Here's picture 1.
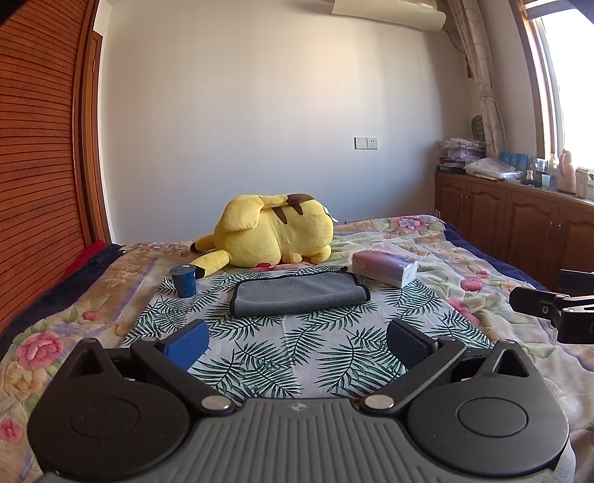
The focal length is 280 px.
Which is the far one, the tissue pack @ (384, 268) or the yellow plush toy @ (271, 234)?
I'd go with the yellow plush toy.

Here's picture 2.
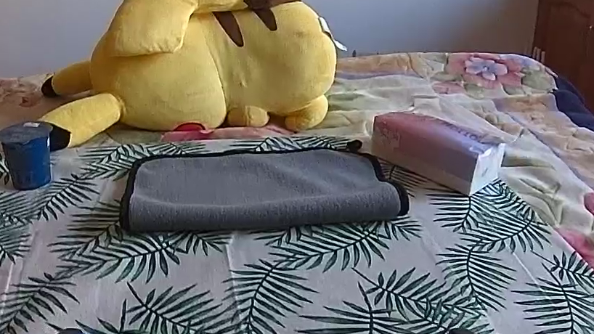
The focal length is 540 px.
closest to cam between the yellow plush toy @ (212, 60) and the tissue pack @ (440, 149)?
The tissue pack, by the look of it.

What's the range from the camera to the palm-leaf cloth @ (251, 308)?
The depth is 43.2 cm.

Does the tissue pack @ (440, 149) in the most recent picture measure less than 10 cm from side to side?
Yes

